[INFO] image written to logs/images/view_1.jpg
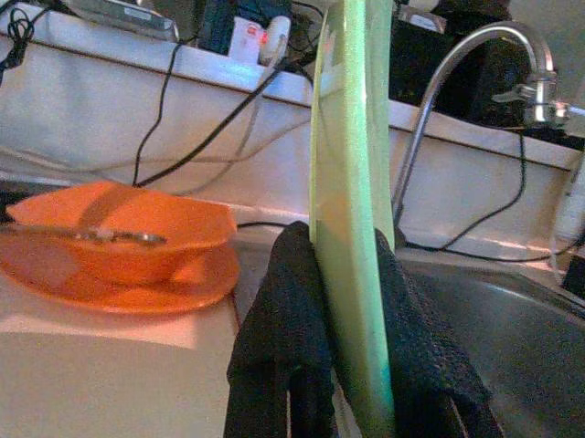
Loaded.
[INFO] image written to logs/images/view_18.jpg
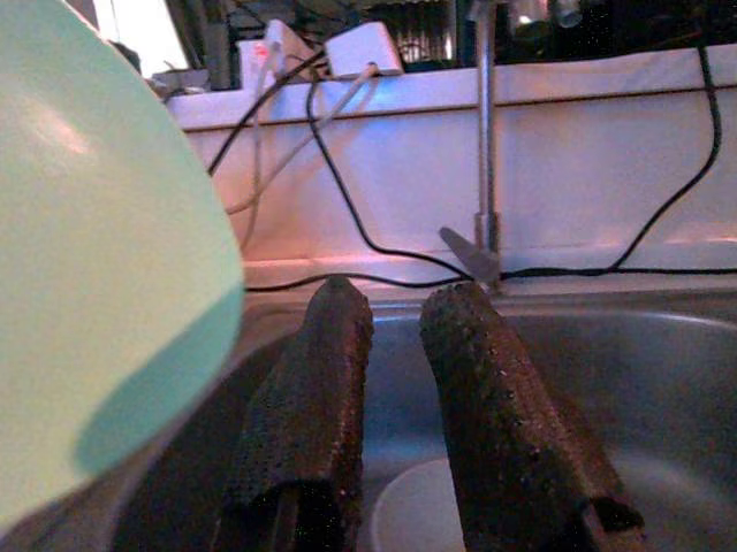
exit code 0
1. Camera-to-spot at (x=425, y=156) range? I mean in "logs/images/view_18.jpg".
~515 mm
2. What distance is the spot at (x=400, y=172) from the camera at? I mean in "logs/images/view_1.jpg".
~562 mm
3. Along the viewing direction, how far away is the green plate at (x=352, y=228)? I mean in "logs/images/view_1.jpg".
~62 mm
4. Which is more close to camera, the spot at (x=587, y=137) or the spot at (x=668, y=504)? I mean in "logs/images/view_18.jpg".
the spot at (x=668, y=504)
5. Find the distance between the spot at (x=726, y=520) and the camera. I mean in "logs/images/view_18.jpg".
~388 mm
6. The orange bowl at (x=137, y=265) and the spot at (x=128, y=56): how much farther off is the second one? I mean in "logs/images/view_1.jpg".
~141 mm
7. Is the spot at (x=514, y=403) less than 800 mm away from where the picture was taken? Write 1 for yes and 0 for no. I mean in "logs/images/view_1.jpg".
1
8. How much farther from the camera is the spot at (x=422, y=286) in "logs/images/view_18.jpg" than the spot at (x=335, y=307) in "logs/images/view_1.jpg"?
464 mm
